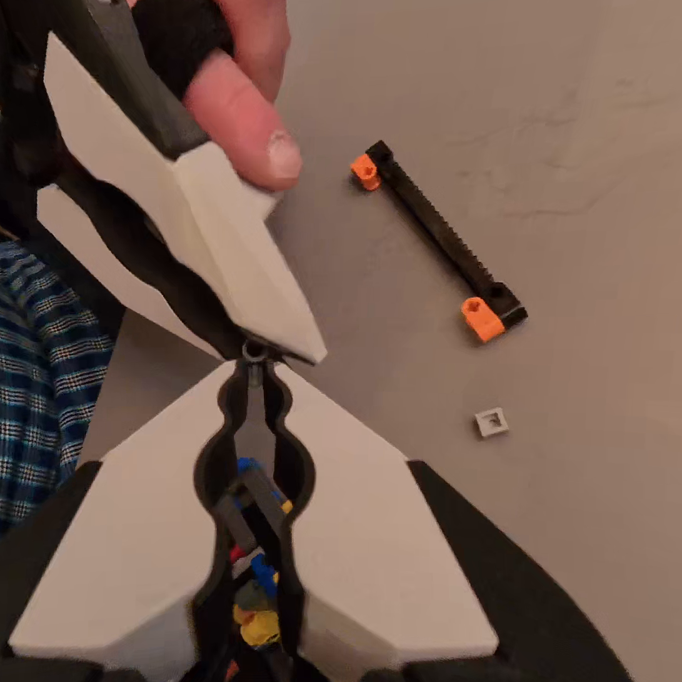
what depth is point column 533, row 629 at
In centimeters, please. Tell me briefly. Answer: The z-distance from the camera to point column 533, row 629 is 6.6 centimeters.
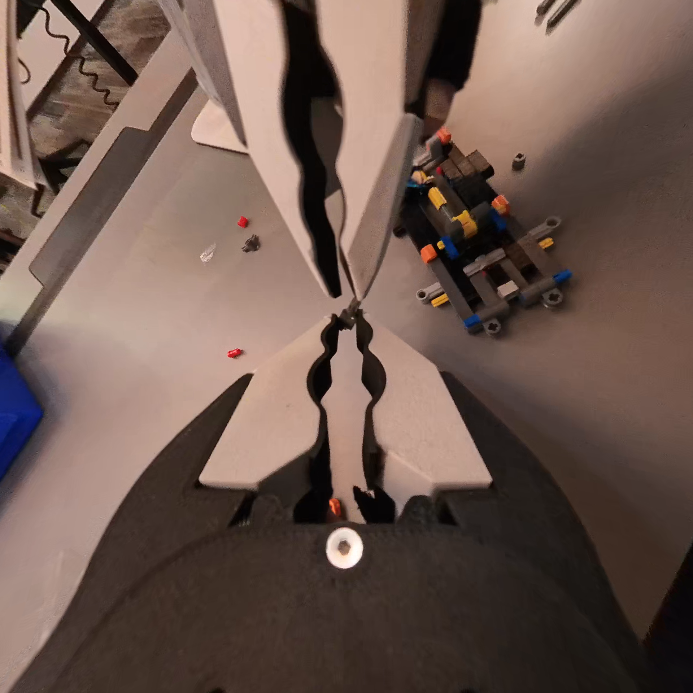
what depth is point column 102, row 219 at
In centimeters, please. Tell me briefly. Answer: The z-distance from the camera to point column 102, row 219 is 38.3 centimeters.
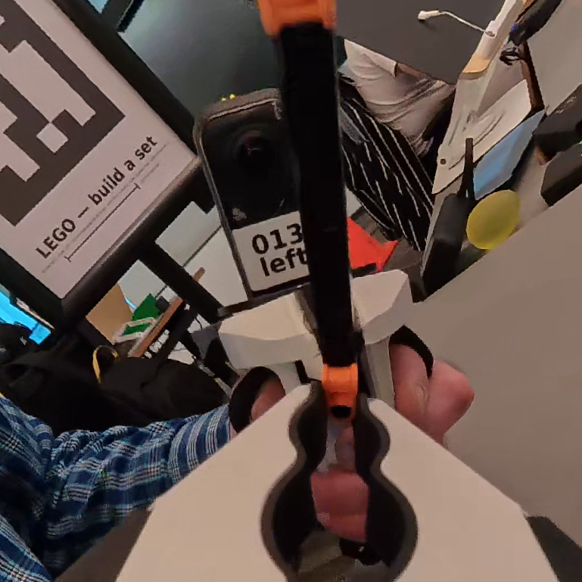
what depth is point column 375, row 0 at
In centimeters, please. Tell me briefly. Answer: The z-distance from the camera to point column 375, row 0 is 87.6 centimeters.
